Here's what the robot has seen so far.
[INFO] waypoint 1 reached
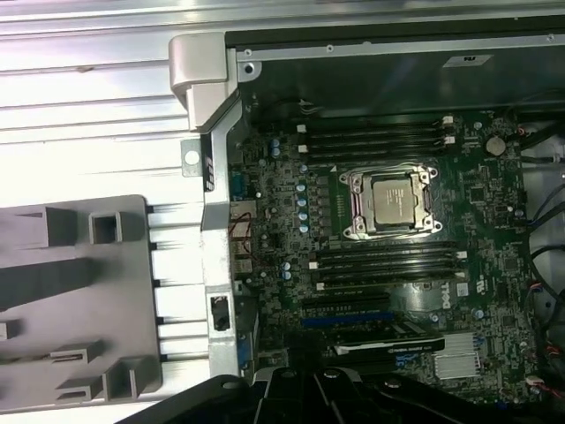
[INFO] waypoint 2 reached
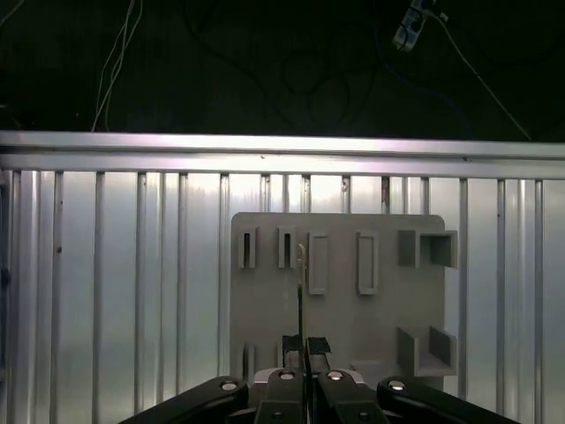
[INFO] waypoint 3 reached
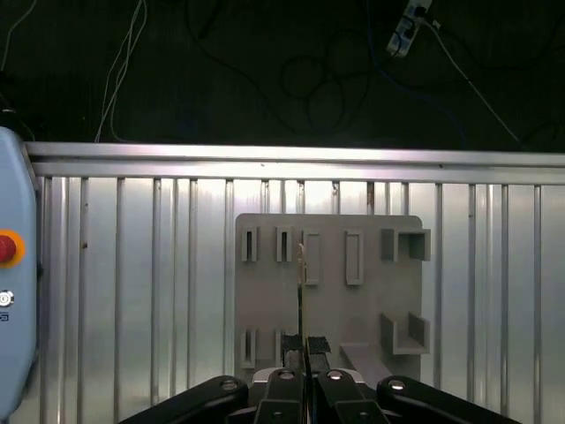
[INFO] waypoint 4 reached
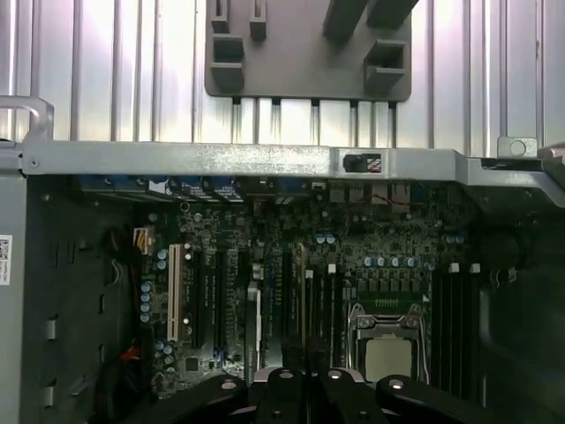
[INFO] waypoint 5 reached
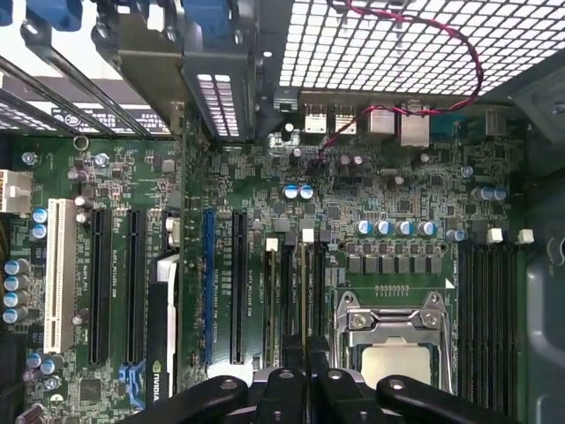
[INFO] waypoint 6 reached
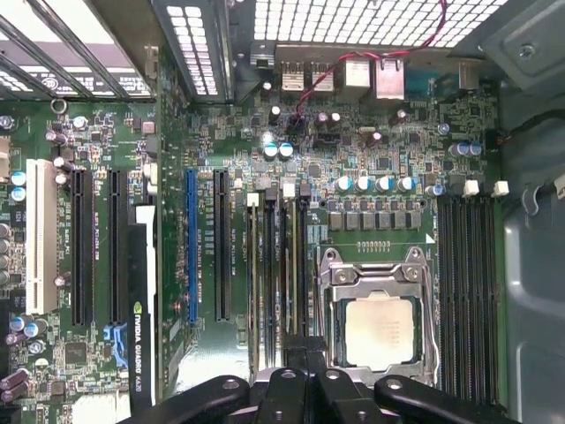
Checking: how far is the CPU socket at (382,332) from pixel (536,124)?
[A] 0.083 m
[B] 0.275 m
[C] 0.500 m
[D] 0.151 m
[D] 0.151 m
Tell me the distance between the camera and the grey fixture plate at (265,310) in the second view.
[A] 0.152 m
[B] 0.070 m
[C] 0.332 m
[C] 0.332 m
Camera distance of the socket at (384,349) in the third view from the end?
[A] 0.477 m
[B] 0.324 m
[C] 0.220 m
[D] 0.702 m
[B] 0.324 m
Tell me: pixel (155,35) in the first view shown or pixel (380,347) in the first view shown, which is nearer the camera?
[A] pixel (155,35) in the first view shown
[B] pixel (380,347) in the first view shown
[B] pixel (380,347) in the first view shown
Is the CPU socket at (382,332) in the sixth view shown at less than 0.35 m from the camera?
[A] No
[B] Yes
[B] Yes
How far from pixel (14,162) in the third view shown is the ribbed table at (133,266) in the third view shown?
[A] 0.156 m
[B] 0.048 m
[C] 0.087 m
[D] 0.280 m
[A] 0.156 m
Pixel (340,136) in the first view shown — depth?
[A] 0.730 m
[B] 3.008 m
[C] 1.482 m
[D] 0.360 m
[D] 0.360 m
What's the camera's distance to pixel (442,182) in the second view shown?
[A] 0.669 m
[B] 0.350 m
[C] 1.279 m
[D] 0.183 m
[B] 0.350 m
